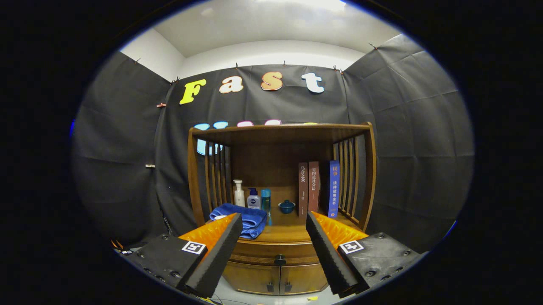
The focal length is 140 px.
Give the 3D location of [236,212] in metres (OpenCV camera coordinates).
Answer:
(-0.135, 0.222, 0.453)

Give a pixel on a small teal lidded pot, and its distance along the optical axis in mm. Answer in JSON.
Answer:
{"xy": [286, 206], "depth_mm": 557}

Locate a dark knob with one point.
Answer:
(279, 260)

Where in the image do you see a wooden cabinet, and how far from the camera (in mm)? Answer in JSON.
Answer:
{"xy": [280, 186], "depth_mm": 675}

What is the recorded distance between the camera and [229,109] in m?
1.079

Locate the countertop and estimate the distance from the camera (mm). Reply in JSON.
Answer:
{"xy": [288, 232], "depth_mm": 398}

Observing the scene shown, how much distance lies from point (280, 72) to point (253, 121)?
2.285ft

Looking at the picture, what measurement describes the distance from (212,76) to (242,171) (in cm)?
127.6

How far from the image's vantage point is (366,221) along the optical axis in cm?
30.5

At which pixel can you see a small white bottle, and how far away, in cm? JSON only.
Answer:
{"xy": [253, 199], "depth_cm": 58.0}

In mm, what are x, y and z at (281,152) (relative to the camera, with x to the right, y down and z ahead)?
(34, -31, 683)

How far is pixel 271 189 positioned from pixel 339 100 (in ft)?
3.681

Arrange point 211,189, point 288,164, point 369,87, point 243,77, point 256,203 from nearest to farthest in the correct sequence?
point 211,189 < point 256,203 < point 288,164 < point 369,87 < point 243,77

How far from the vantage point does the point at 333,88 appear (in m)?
1.129

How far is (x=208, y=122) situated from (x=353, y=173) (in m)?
1.124

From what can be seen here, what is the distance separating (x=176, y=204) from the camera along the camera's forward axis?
982 mm

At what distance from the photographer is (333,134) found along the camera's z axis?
0.445 meters

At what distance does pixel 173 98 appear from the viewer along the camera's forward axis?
3.437 ft

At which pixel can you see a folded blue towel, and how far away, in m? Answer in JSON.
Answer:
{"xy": [246, 220], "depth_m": 0.388}

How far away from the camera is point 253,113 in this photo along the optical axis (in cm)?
108.0

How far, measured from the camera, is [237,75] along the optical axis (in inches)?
44.42

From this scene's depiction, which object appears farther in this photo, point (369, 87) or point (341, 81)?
point (341, 81)
